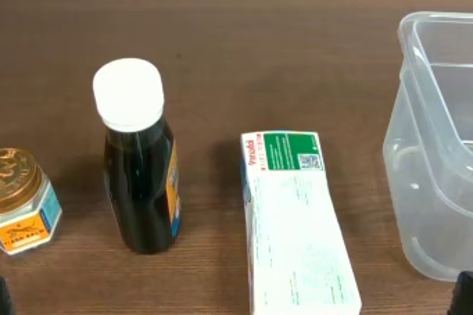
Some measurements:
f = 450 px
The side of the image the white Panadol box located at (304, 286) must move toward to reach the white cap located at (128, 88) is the left.
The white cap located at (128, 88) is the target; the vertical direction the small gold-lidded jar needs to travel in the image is up.
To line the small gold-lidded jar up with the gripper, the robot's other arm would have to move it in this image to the right.
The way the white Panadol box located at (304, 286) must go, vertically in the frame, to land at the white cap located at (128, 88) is up.
